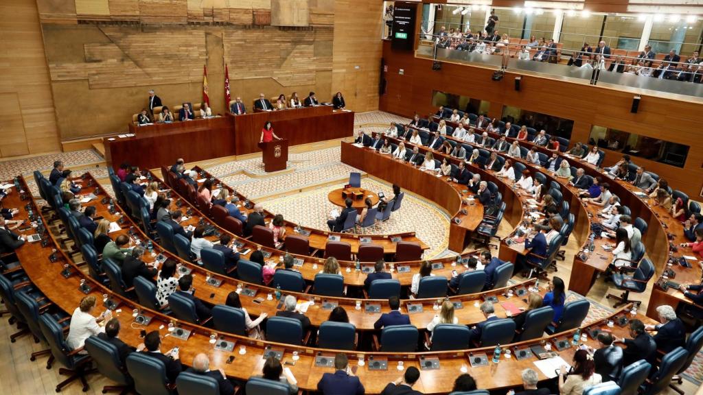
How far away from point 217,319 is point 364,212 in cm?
581

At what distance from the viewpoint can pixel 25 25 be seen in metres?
14.3

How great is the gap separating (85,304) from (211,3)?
14.2 meters

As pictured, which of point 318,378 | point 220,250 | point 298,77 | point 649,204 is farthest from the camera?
point 298,77

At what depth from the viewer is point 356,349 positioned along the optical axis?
708 cm

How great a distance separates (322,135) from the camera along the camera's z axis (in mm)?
19234

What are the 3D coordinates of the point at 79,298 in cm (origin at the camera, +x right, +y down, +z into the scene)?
(-407, 151, 710)

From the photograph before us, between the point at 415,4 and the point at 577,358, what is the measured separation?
758 inches

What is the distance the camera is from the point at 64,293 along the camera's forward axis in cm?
722

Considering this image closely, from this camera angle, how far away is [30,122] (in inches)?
595

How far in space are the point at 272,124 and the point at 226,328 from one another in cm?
1181

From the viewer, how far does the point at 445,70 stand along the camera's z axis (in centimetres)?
2130

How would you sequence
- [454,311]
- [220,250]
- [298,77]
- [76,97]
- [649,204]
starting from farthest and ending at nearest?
1. [298,77]
2. [76,97]
3. [649,204]
4. [220,250]
5. [454,311]

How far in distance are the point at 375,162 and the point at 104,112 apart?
9364 millimetres

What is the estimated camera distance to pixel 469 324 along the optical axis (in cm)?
711

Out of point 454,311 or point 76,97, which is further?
point 76,97

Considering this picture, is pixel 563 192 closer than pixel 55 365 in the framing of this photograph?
No

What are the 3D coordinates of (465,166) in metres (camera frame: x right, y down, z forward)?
(3.39, -0.91, 14.09)

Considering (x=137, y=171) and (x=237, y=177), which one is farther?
(x=237, y=177)

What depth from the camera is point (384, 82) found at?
24.3 meters

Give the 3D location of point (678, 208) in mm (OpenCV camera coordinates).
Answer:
(7744, 268, 11234)

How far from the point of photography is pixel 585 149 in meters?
15.2

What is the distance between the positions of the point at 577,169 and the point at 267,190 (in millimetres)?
9148
